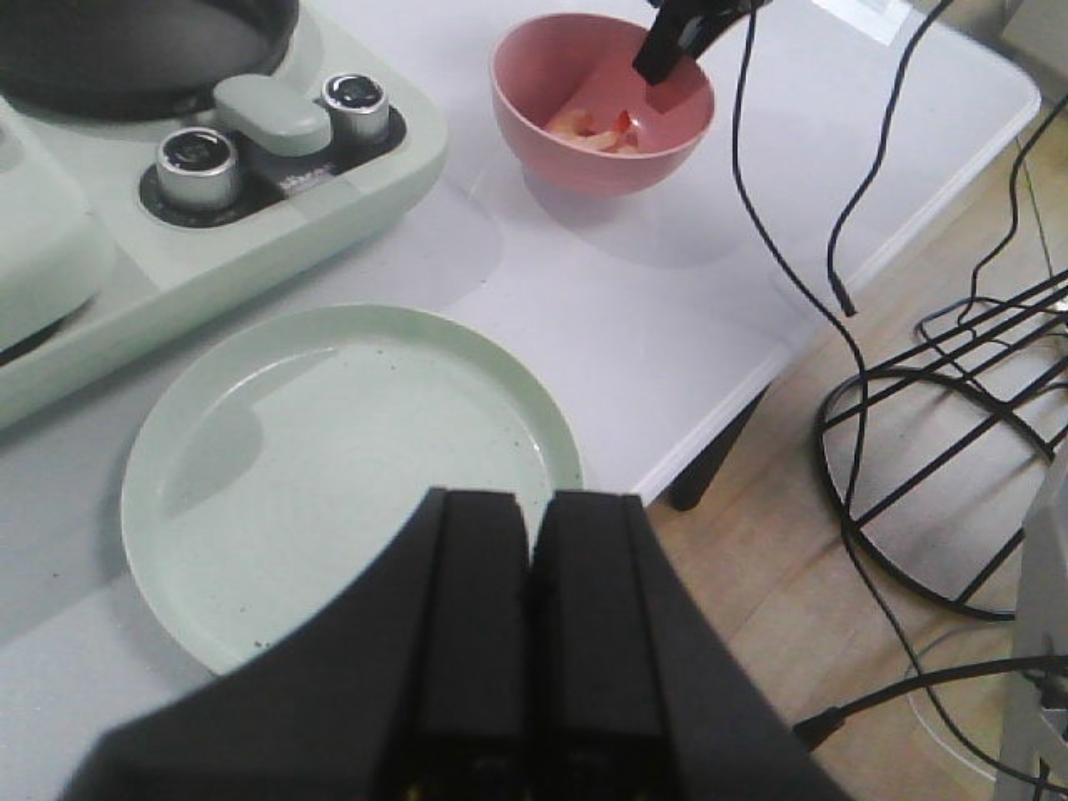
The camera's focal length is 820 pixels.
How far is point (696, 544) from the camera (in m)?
1.26
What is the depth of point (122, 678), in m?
0.30
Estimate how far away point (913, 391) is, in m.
1.52
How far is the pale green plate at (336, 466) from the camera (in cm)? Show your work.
True span ≈ 18.4 cm
Edge pixels: (123, 549), (532, 375)
Span in pixels = √((532 − 123)² + (549 − 375)²) = 444 px
Depth = focal length × true span / span in pixels = 820 × 18.4 / 444 = 34.0 cm
